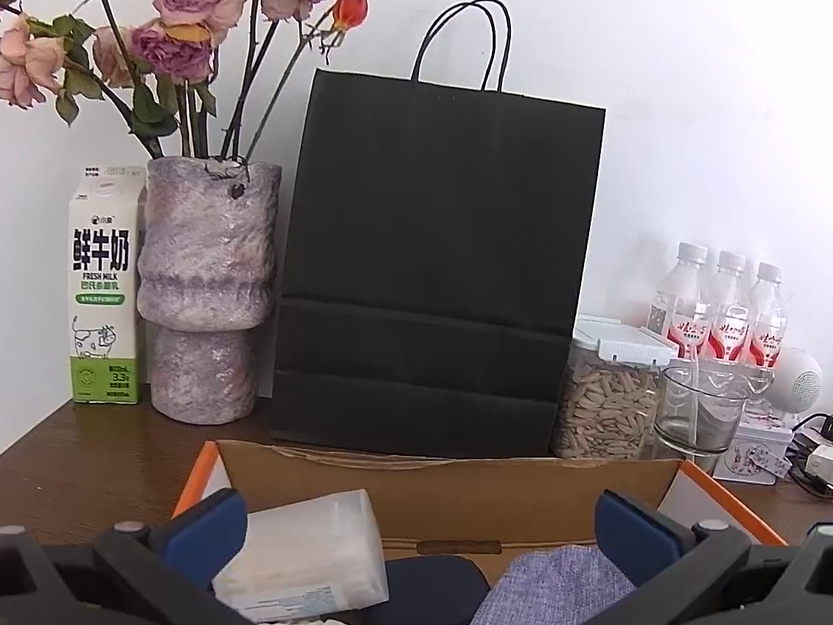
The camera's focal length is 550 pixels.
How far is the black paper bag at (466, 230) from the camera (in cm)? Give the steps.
True size ≈ 25.0 cm
Edge pixels: (292, 206), (584, 247)
Apparent size = √((584 − 292)² + (247 − 206)²) = 295 px
Distance from the camera = focal length × true size / apparent size = 550 × 25.0 / 295 = 46.6 cm
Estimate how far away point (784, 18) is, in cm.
49.3
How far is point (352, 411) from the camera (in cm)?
48.5
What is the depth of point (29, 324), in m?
0.555
